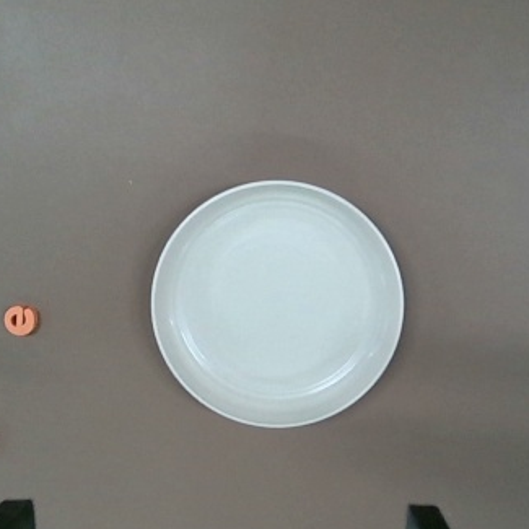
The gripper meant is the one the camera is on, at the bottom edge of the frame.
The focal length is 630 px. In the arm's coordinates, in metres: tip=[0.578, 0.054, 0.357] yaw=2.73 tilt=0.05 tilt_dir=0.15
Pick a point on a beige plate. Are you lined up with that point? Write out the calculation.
Beige plate: pixel (279, 303)
Where the gripper would land: (270, 299)
Error right in the picture ≈ 0.008 m
Error up in the picture ≈ -0.003 m
Picture right, in the arm's axes = (cos(yaw), sin(yaw)) = (cos(2.73), sin(2.73)) = (-0.916, 0.400)
Picture up, in the arm's axes = (-sin(yaw), cos(yaw)) = (-0.400, -0.916)
Move = error right × picture right + error up × picture up = 0.008 × (-0.916, 0.400) + (-0.003) × (-0.400, -0.916) = (-0.006, 0.006) m
New position = tip + move = (0.578, 0.054) + (-0.006, 0.006) = (0.572, 0.060) m
Length of the move = √((-0.006)² + 0.006²) = 0.008 m
Lined up (within 0.02 m)? 0.008 < 0.02, so yes
